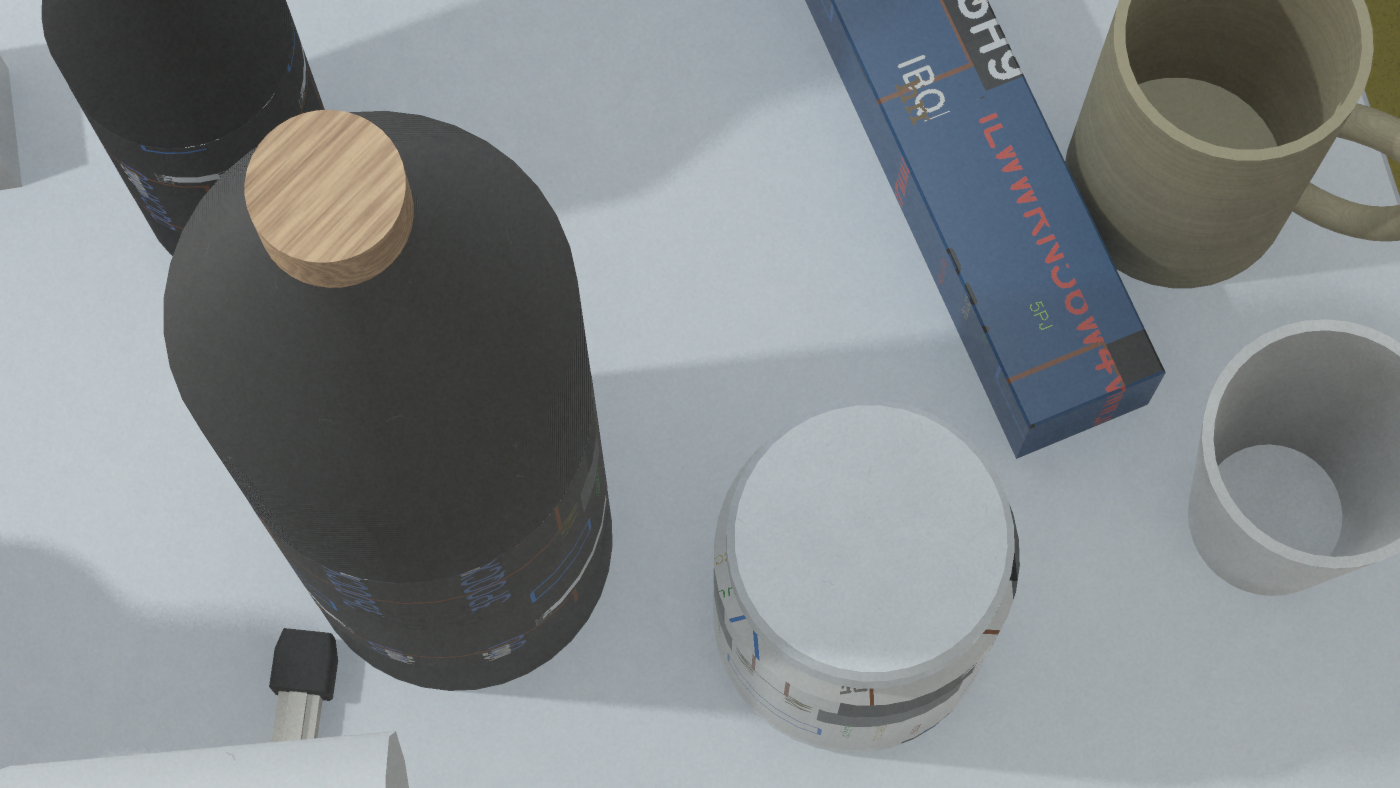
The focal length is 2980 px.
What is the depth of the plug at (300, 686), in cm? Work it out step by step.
Physical size ~ 1.8 cm
Edges: (270, 683), (333, 691)
Apparent size = sqrt((333 - 270)**2 + (691 - 683)**2) = 64 px
Distance from the camera = focal length * physical size / apparent size = 2980 * 1.8 / 64 = 83.8 cm
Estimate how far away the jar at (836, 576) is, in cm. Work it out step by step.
Physical size ~ 7.7 cm
Edges: (714, 576), (1017, 576)
Apparent size = 1017 - 714 = 303 px
Distance from the camera = focal length * physical size / apparent size = 2980 * 7.7 / 303 = 75.7 cm
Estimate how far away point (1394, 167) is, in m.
1.67
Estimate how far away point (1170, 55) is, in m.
0.87
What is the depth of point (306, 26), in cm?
89.6
